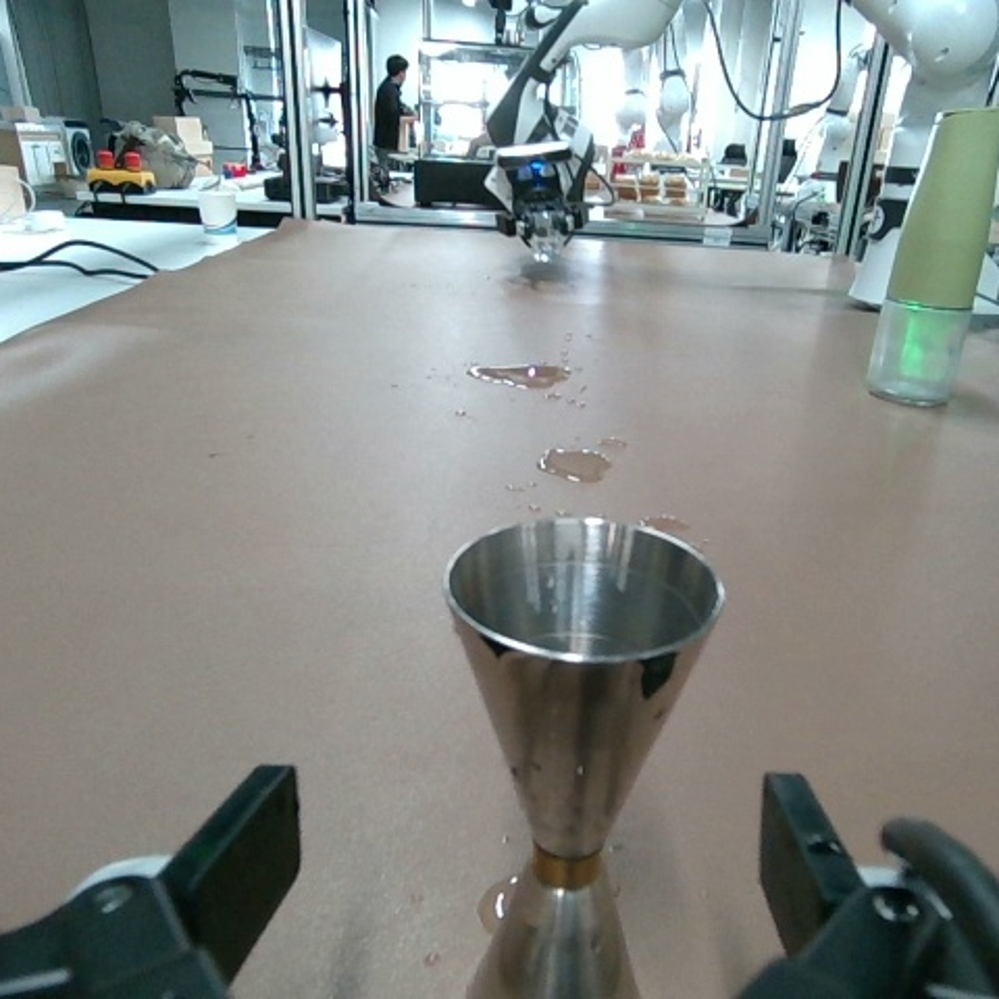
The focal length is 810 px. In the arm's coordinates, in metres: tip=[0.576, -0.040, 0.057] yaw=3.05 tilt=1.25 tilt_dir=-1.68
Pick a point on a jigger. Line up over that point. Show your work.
Jigger: pixel (579, 729)
Going straight down, the gripper lands at: (529, 859)
Error right in the image ≈ 0.009 m
Error up in the image ≈ -0.023 m, ignoring height (the point only appears above the landing spot because of the viewpoint)
Image right, in the arm's axes = (cos(yaw), sin(yaw)) = (cos(3.05), sin(3.05)) = (-0.996, 0.091)
Image up, in the arm's axes = (-sin(yaw), cos(yaw)) = (-0.091, -0.996)
Move = error right * image right + error up * image up = 0.009 * (-0.996, 0.091) + (-0.023) * (-0.091, -0.996) = (-0.007, 0.024) m
New position = tip + move = (0.576, -0.040) + (-0.007, 0.024) = (0.569, -0.016) m
Length of the move = sqrt((-0.007)^2 + 0.024^2) = 0.025 m
Lined up to begin with (within 0.02 m)? 0.025 >= 0.02, so no
